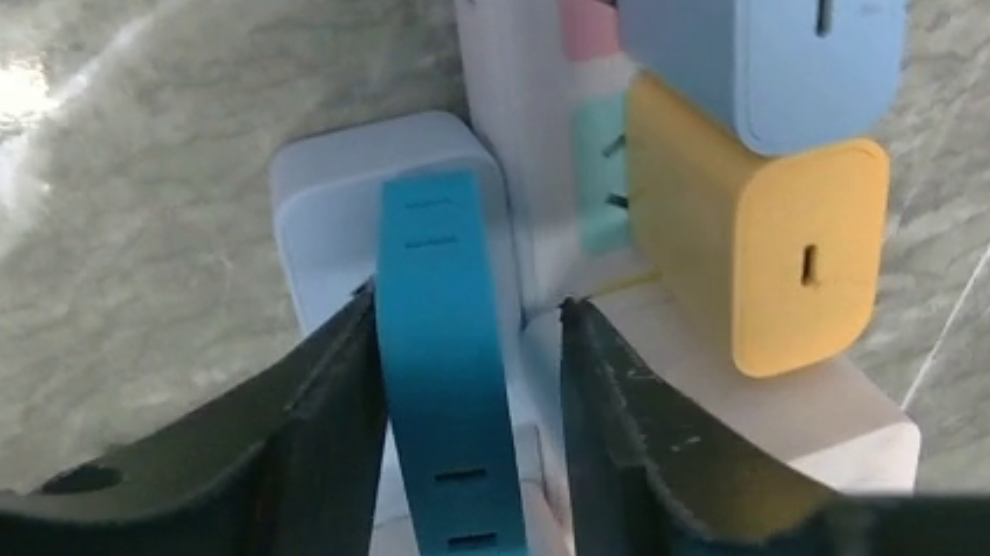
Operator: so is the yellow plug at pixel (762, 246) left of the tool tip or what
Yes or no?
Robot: No.
